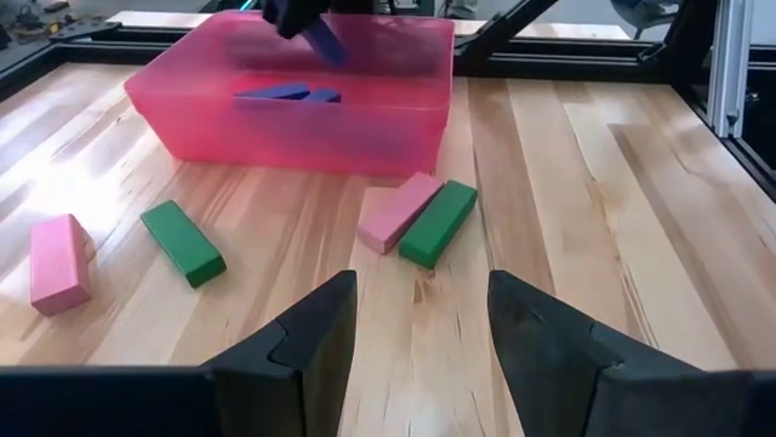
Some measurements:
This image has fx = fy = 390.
Operator: To reach where the pink block at 57,254 sits, must the blue block at 295,89 move closer to the camera or farther from the camera?
Robot: Closer
Operator: right or left: which way should the pink block at 57,254 be moved, in this photo, to come into line with the gripper?
Robot: Right
Operator: Which sideways direction, as seen in the image, moves the gripper away from the blue block at 295,89?
Robot: Right
Operator: Horizontally in the photo, is the path from the pink block at 57,254 to the pink tray at 372,134 to the right or to the left?
Robot: Right
Operator: Which vertical direction in the frame moves the gripper away from the blue block at 295,89?
Robot: Down
Operator: To reach the pink block at 57,254, which vertical direction in the picture must the pink tray at 372,134 travel?
Robot: Down
